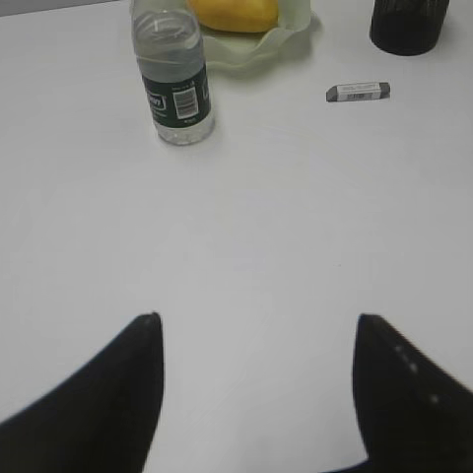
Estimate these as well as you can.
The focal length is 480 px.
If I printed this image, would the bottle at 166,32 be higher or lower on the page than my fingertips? higher
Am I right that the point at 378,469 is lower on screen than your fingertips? yes
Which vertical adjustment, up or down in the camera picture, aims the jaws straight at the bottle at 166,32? up
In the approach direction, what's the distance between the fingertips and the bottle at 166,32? 33.1 cm
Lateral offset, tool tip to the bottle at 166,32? 7.2 cm left
